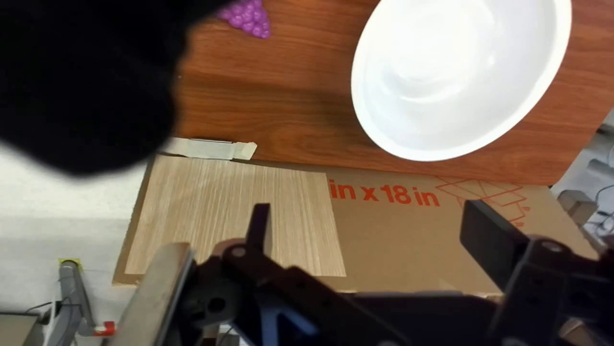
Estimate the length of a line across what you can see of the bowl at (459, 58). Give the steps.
True span ≈ 19.4 cm
Edge pixels: (351, 80), (551, 80)
Span in the image = 551 - 351 = 200 px
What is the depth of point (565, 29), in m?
0.312
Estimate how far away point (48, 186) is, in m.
1.206
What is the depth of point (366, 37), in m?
0.309
